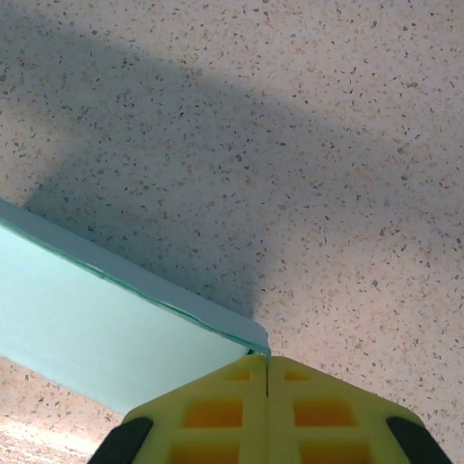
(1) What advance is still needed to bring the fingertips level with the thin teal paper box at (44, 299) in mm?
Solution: 23 mm
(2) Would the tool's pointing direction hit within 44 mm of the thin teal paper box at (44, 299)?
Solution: no
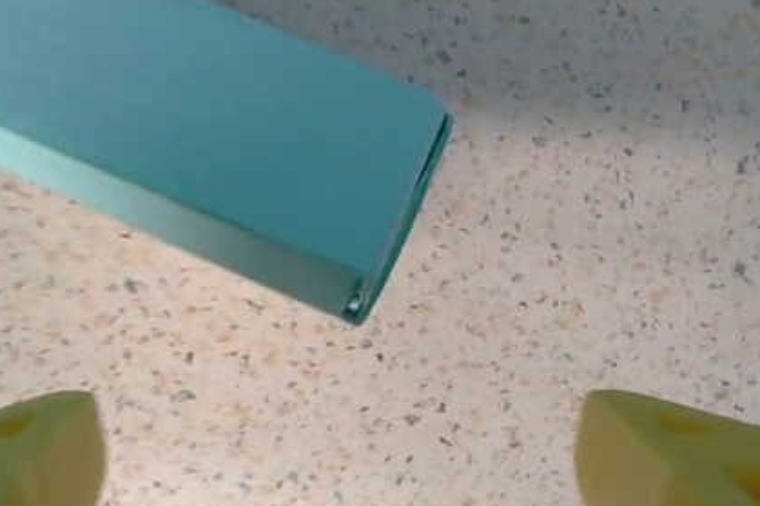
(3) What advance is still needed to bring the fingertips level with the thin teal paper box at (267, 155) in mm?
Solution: 46 mm
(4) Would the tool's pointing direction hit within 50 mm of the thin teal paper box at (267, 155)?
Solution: yes
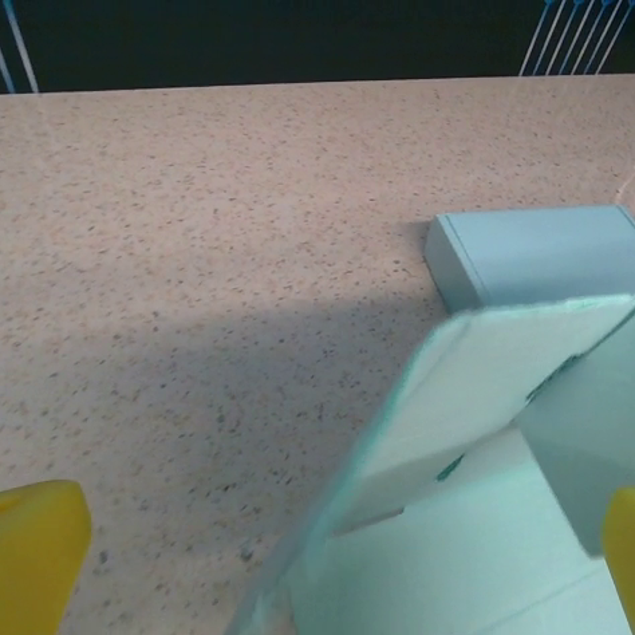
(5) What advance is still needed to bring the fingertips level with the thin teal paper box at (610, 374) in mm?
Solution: 19 mm
